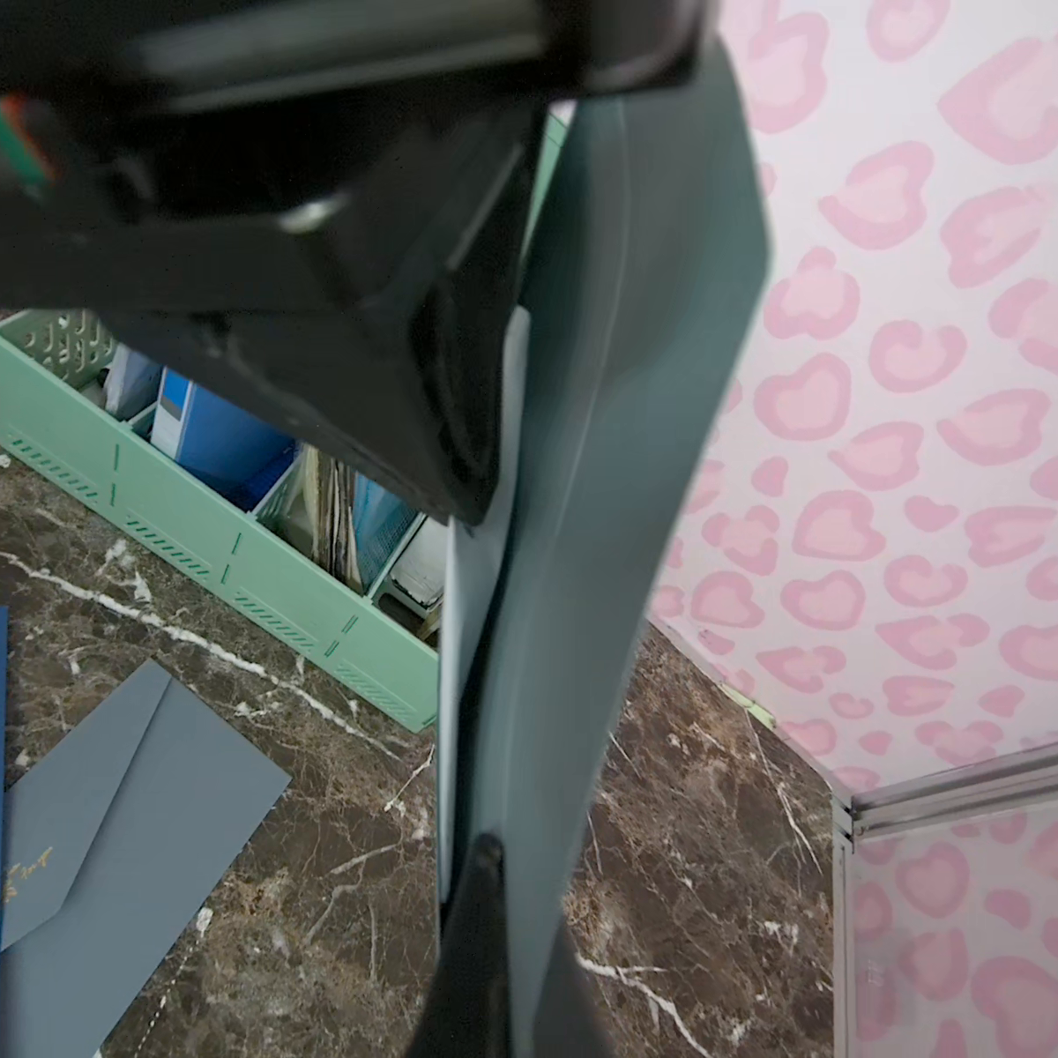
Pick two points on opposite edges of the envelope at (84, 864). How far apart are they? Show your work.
True size ≈ 10.4 cm
Edge pixels: (6, 808), (181, 933)
Size in the image = √((181 − 6)² + (933 − 808)²) = 215 px
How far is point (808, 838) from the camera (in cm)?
59.2
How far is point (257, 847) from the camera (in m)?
0.343
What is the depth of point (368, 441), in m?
0.092
